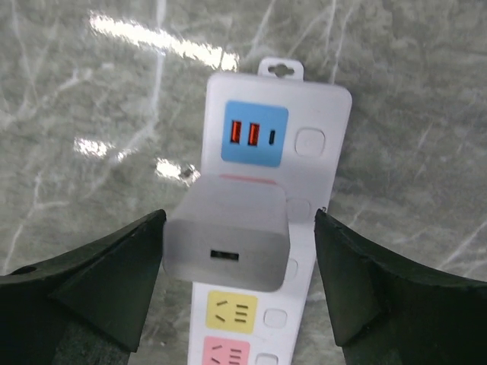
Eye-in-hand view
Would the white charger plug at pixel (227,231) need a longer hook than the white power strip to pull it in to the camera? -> No.
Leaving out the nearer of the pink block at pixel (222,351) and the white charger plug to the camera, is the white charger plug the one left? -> No.
